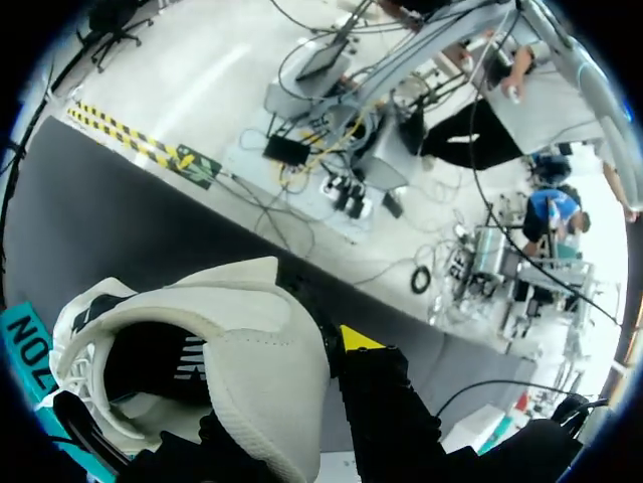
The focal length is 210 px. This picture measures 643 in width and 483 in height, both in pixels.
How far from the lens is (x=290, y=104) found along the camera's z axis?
2.371 feet

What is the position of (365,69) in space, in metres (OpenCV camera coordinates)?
(0.204, -0.866, 0.751)

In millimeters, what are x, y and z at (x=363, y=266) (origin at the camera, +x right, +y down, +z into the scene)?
(223, 104, 1171)

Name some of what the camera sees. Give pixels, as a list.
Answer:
- shoe (251, 348)

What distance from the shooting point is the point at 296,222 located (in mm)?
1014

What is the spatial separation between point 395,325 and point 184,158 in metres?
1.117

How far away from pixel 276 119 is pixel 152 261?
87.7cm

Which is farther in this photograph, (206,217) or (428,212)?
(428,212)

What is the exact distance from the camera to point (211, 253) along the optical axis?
24.0 centimetres

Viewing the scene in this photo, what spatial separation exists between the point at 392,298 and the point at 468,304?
871mm

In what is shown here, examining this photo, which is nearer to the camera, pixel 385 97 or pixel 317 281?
pixel 317 281

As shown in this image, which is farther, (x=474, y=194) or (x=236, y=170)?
(x=474, y=194)

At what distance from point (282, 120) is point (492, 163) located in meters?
1.049

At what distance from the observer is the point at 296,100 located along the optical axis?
0.699 meters

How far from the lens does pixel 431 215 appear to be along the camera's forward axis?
4.464 feet

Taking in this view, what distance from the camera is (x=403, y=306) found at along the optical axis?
1.289 meters

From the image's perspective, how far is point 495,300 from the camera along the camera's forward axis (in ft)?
5.319

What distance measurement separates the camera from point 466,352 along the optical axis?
0.446 meters
